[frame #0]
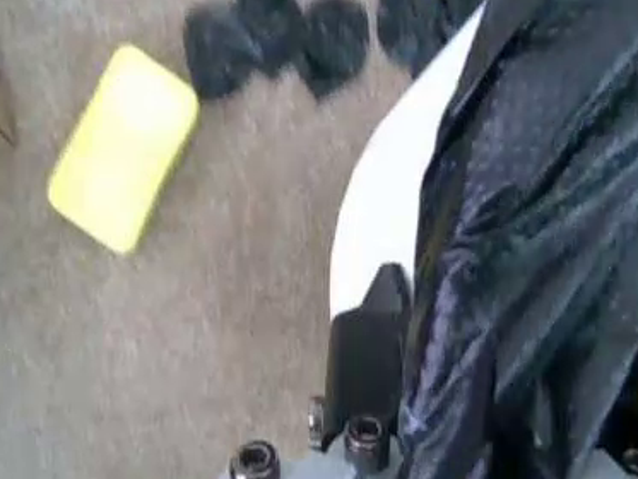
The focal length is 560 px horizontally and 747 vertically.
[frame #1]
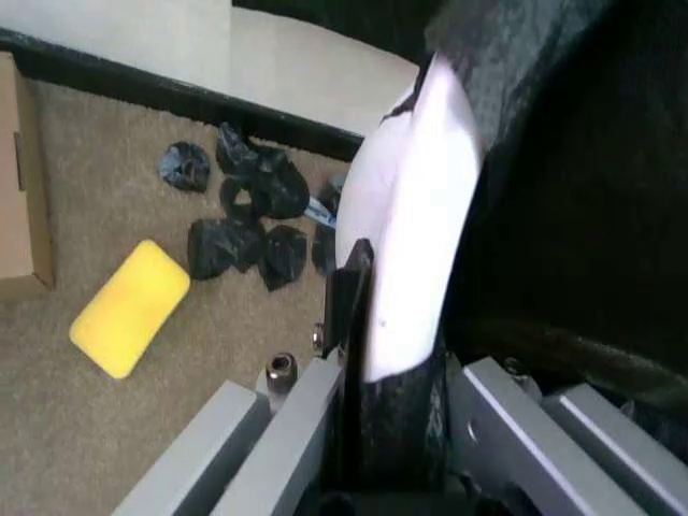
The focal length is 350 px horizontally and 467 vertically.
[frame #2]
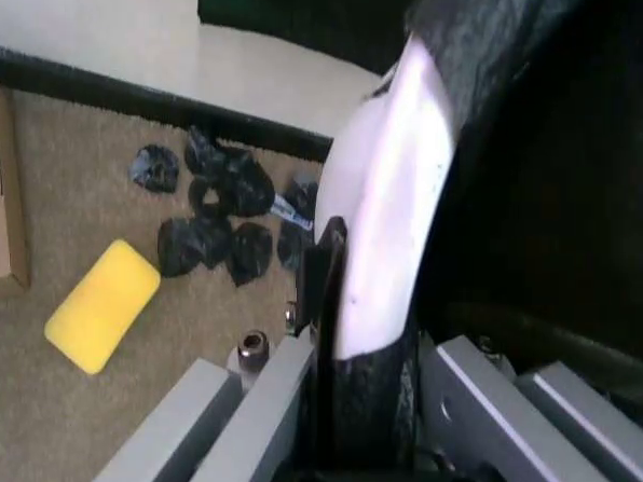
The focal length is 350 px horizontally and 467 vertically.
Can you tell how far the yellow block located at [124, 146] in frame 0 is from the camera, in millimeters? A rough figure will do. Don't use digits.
four hundred thirty-six millimetres
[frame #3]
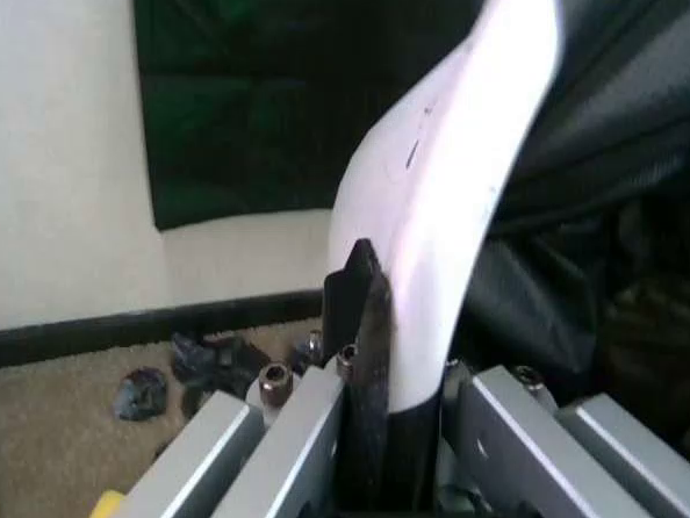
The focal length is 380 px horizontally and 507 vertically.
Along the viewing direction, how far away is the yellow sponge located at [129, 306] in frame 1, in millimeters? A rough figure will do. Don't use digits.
three hundred eighty-four millimetres
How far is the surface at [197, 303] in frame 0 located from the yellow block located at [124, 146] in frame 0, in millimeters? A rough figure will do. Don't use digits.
one hundred five millimetres
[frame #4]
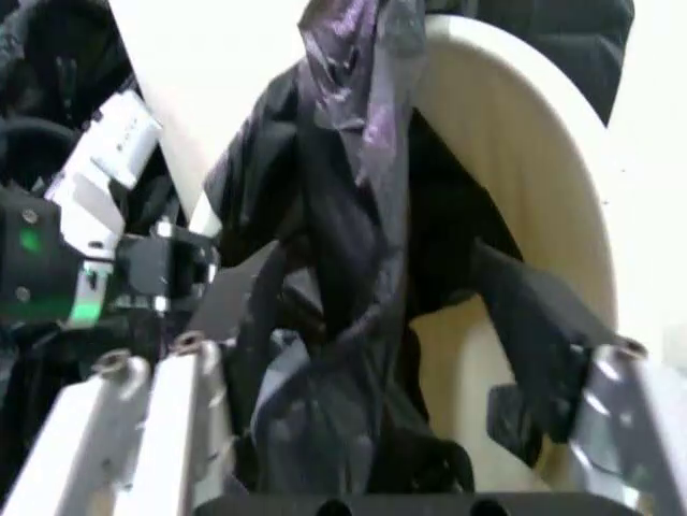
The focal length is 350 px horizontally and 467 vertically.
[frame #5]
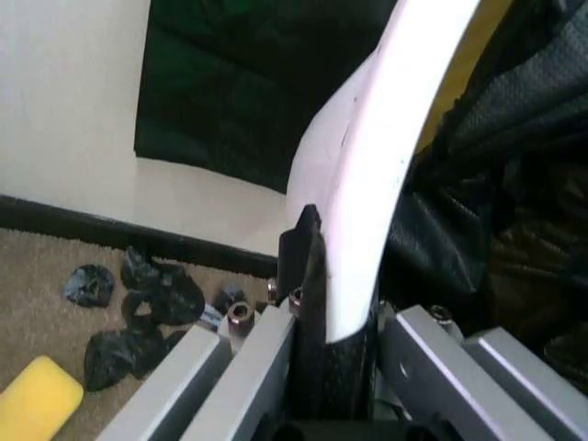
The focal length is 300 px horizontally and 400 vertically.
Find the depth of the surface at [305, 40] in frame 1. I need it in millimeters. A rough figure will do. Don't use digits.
three hundred ninety-four millimetres
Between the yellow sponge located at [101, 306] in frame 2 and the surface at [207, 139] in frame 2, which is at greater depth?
the surface at [207, 139] in frame 2
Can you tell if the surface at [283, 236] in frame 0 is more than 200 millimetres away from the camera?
yes
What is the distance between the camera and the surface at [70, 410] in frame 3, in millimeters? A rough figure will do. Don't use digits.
four hundred forty-four millimetres
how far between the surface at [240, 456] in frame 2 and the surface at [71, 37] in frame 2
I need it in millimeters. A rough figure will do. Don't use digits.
four hundred sixty-five millimetres
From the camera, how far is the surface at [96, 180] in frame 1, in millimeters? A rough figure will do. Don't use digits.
four hundred twenty millimetres
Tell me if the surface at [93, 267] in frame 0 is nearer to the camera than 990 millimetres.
yes
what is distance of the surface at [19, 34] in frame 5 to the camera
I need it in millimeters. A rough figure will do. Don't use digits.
two hundred seventy-three millimetres
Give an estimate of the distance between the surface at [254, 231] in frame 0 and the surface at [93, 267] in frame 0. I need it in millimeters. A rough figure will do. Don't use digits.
one hundred twenty-five millimetres
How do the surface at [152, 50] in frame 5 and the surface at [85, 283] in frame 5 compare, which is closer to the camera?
the surface at [152, 50] in frame 5
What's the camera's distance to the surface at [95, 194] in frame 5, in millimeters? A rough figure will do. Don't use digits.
four hundred twenty-two millimetres
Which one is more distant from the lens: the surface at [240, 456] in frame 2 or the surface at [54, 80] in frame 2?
the surface at [54, 80] in frame 2
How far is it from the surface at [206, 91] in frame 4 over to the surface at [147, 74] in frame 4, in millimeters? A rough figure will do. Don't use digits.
one hundred eleven millimetres
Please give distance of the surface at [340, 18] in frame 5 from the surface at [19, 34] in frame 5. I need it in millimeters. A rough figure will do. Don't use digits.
three hundred two millimetres
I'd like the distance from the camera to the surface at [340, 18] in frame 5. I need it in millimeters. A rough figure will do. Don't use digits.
two hundred ninety-nine millimetres
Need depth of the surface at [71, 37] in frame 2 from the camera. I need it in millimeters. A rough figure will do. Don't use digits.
three hundred eighty-four millimetres
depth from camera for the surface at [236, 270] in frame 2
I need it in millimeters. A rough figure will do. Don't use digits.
five hundred two millimetres
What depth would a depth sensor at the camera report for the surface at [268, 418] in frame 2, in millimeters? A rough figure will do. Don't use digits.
sixty-nine millimetres
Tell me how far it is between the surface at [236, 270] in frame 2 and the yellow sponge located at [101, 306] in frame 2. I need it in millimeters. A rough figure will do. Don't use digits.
one hundred seventy millimetres
